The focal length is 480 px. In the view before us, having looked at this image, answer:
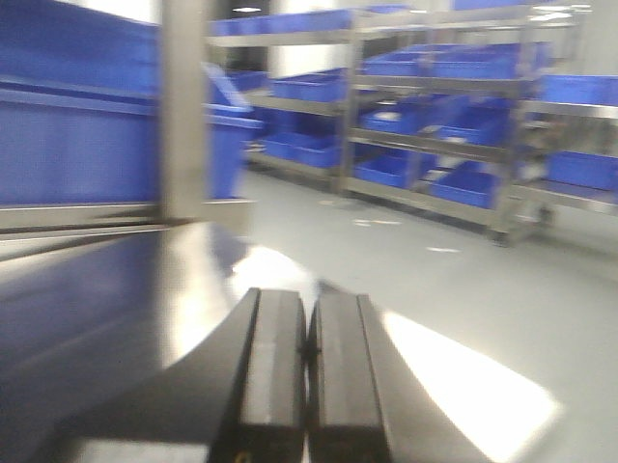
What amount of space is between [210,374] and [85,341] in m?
0.366

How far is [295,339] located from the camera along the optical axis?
3.84 inches

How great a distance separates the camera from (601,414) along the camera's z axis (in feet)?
4.854

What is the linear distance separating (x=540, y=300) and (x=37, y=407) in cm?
229.7

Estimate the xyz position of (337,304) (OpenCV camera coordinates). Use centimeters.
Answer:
(0.9, 2.1, 10.8)

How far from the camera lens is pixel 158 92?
0.666 m

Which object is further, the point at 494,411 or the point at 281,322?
the point at 494,411

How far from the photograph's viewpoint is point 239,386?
0.079 m

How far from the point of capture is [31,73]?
86.9 centimetres

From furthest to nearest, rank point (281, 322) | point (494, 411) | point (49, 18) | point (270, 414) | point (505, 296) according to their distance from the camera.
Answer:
point (505, 296) → point (49, 18) → point (494, 411) → point (281, 322) → point (270, 414)

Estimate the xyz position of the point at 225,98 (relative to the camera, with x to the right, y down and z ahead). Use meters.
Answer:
(-0.135, -0.208, 0.888)

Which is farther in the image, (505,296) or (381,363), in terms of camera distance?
(505,296)

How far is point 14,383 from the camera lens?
34.4 cm

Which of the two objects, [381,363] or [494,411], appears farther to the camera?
[494,411]

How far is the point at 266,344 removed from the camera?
95 millimetres

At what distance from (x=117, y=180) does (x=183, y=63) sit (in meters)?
0.205

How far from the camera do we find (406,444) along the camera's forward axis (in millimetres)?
66

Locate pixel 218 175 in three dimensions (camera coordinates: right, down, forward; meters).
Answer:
(-0.140, -0.062, 0.838)

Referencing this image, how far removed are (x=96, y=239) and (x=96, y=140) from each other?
143mm

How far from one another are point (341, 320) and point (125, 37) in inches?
38.31

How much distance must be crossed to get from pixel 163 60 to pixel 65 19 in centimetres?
37.5

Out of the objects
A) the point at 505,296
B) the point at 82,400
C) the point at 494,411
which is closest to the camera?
the point at 82,400

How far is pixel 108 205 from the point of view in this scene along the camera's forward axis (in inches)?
27.68
